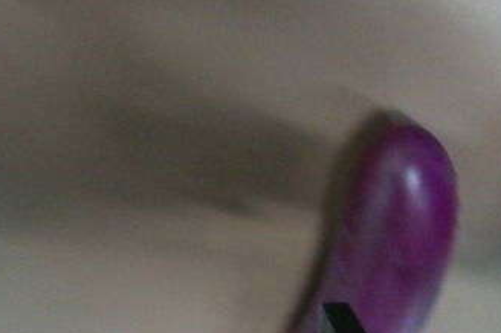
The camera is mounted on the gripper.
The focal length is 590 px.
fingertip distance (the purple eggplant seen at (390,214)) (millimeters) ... 83
